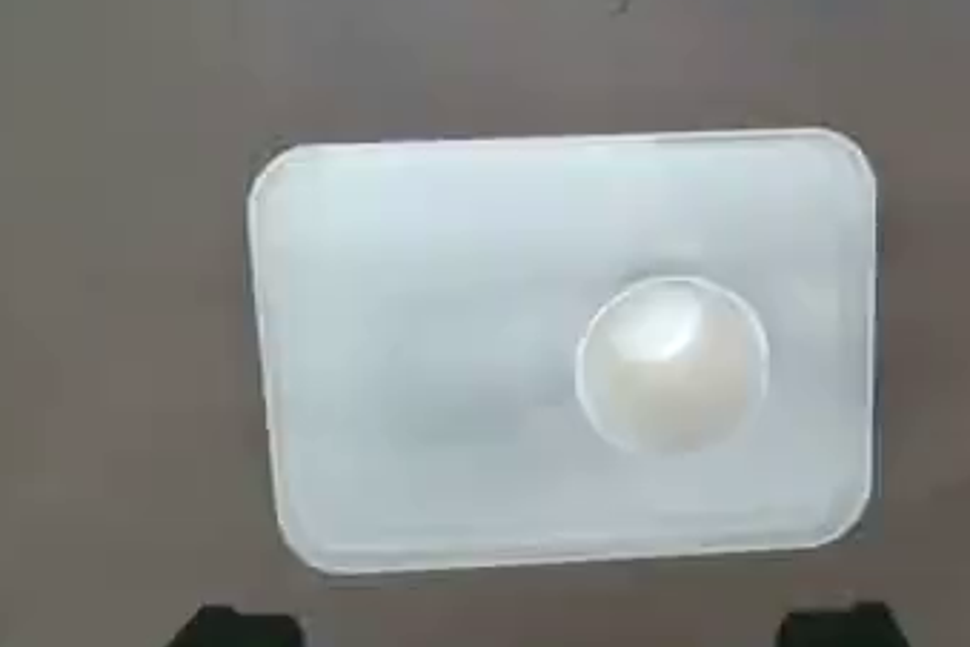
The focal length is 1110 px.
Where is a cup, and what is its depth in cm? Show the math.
Pixel: (670, 359)
Edge pixels: (576, 366), (765, 366)
Size in the image = 765 − 576 = 189 px
Actual size ≈ 9.6 cm
Distance = focal length × actual size ÷ size in the image = 1110 × 9.6 ÷ 189 = 56.4 cm
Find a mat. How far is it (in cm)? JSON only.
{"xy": [413, 353], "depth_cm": 55.2}
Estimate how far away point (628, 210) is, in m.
0.545
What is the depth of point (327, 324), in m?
0.547
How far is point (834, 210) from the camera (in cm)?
55.0
